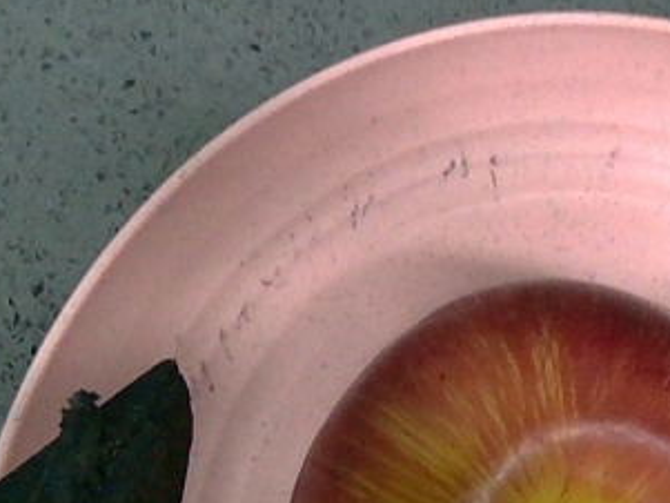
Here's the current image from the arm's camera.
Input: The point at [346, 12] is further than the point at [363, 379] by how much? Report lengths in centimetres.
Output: 8.8 centimeters farther.
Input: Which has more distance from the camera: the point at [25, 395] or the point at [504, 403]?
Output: It would be the point at [25, 395].
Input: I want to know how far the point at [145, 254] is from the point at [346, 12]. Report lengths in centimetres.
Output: Close to 8.2 centimeters.
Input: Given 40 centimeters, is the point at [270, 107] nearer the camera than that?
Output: Yes
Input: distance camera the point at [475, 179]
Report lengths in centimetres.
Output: It's about 18.9 centimeters away.
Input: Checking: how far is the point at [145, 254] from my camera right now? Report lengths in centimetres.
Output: Close to 17.2 centimeters.
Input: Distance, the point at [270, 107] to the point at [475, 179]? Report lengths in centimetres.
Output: Close to 4.6 centimeters.
